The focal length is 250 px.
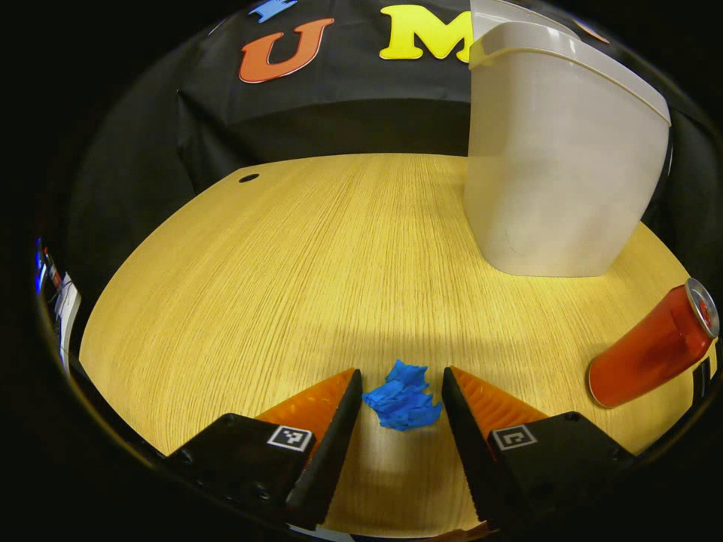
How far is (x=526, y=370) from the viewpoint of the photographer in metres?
0.13

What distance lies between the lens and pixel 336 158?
544mm

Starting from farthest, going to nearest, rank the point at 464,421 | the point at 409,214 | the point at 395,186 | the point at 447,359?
1. the point at 395,186
2. the point at 409,214
3. the point at 447,359
4. the point at 464,421

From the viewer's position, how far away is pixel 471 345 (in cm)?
15.4

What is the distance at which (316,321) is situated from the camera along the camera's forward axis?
187 mm

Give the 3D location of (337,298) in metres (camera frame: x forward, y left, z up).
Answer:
(0.204, 0.021, -0.026)

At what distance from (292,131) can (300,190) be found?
307 mm

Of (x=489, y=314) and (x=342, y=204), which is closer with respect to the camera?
(x=489, y=314)

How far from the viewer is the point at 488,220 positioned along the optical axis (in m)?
0.19

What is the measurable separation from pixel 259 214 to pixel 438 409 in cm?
36.0

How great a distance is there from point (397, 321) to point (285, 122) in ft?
2.10

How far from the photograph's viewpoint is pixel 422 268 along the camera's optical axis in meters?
0.22

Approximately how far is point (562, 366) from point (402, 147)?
622 mm

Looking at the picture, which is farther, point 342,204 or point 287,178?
point 287,178

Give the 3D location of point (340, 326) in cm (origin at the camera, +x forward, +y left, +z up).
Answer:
(18.2, 1.8, -4.8)

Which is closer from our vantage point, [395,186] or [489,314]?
[489,314]

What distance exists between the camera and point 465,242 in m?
0.24

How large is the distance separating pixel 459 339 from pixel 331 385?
98 millimetres

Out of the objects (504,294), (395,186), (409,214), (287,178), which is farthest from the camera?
(287,178)

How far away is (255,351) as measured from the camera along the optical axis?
0.561 ft

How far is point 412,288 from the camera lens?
0.20 metres

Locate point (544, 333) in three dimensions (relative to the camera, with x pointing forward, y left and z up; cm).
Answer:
(14.6, -14.4, -5.8)

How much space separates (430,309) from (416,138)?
1.787 feet
